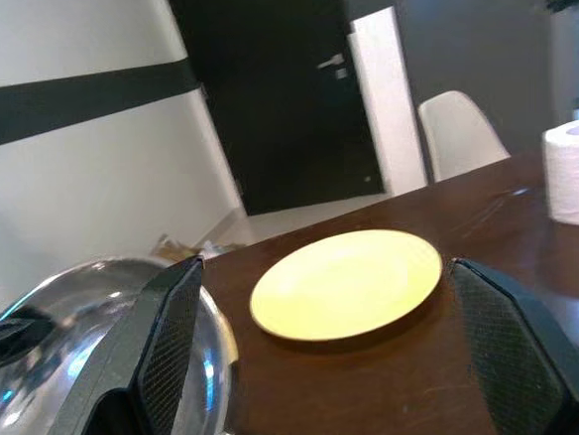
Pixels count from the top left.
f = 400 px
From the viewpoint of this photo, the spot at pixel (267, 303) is four hundred thirteen millimetres away.
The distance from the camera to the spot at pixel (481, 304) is ninety-two millimetres.
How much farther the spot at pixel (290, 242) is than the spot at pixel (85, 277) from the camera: three hundred fifty-one millimetres.
